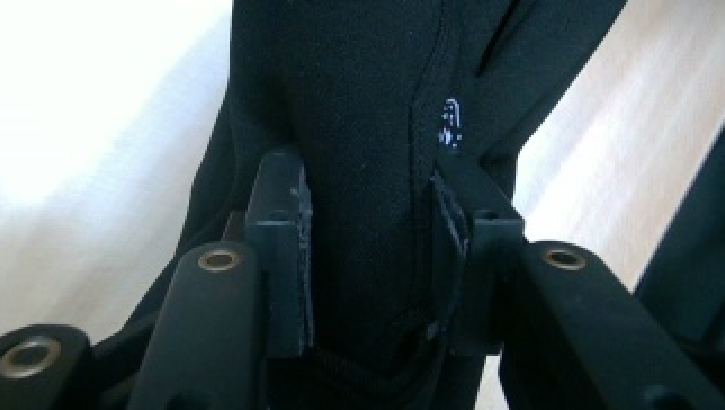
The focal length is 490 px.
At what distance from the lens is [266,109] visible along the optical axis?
0.10m

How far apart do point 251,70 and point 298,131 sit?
1.8cm

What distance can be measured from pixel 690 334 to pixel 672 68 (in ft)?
0.41

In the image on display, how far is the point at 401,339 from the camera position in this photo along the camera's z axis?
0.10m

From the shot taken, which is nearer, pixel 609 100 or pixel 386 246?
pixel 386 246

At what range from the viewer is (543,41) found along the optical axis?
11.5cm

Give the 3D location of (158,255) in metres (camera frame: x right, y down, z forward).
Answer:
(-0.076, 0.019, 0.178)

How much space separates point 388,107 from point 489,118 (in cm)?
3.2

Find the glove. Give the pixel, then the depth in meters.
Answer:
(347, 59), 0.093 meters

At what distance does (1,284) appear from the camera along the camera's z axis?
0.16 metres

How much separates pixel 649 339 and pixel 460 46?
0.07m

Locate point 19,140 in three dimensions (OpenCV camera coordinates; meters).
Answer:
(-0.128, -0.024, 0.172)

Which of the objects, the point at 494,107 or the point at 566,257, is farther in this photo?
the point at 494,107

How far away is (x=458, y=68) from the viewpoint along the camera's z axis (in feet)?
0.36

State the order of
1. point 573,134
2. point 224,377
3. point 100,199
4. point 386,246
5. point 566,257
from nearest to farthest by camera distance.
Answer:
1. point 224,377
2. point 566,257
3. point 386,246
4. point 100,199
5. point 573,134

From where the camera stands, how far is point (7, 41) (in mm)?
175

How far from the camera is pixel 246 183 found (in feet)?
0.36

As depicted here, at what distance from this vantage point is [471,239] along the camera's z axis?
81 mm
